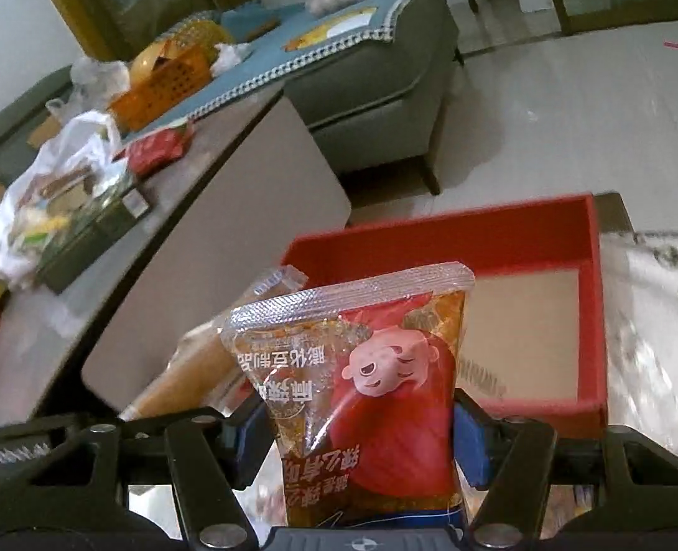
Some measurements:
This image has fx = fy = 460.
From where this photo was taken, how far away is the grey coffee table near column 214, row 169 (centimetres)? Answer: It's 62.0 cm away.
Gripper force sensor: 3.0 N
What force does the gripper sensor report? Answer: 3.0 N
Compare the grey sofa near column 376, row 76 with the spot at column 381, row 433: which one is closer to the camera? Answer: The spot at column 381, row 433 is in front.
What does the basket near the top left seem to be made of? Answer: It seems to be made of orange plastic.
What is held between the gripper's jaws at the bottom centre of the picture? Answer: A packaged snack
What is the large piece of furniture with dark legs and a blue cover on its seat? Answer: A sofa
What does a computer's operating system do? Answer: It manages the computer's hardware and lets other programs run on it.
